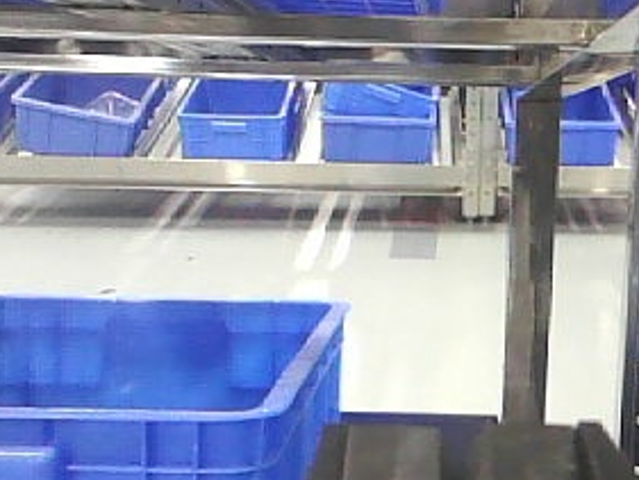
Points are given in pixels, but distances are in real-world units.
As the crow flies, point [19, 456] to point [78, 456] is 2.8 cm.
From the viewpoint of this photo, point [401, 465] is 10.8 cm away.
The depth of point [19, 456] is 59.7 cm.
